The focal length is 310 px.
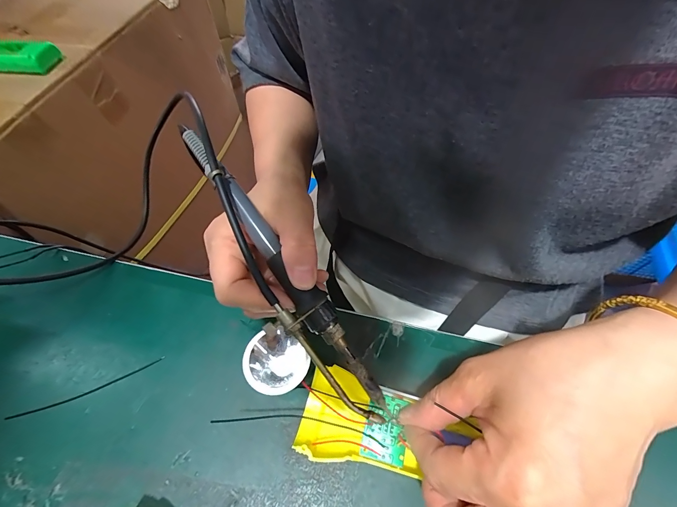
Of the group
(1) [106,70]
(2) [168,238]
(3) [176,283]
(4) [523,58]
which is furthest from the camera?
(2) [168,238]

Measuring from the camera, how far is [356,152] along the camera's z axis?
0.237m

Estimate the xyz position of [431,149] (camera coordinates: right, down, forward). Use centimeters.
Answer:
(6.6, -7.4, 22.0)

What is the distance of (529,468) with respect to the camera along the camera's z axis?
0.114m

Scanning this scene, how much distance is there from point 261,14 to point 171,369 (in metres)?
0.299

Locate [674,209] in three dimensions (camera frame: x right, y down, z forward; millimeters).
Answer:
(205, -27, 189)

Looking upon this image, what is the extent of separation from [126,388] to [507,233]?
11.58 inches

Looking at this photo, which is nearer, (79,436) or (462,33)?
(462,33)

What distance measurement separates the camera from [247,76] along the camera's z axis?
1.053 feet

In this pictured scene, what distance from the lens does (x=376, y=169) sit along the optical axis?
23.4cm

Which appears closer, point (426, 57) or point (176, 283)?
point (426, 57)

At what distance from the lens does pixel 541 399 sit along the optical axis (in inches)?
4.99

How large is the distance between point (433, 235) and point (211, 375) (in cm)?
20.0

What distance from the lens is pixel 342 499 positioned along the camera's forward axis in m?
0.192

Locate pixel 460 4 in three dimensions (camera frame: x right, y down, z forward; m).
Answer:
(0.063, -0.128, 0.159)

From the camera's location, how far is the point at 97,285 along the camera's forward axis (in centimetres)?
27.1

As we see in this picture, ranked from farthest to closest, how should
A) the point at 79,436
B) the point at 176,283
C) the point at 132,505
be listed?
1. the point at 176,283
2. the point at 79,436
3. the point at 132,505

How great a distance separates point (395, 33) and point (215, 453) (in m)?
0.295

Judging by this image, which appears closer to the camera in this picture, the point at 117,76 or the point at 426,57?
the point at 426,57

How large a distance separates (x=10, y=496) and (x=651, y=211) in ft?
1.436

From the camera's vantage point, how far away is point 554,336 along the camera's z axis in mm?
146

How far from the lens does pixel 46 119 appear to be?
0.366m

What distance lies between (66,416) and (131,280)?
10.6cm
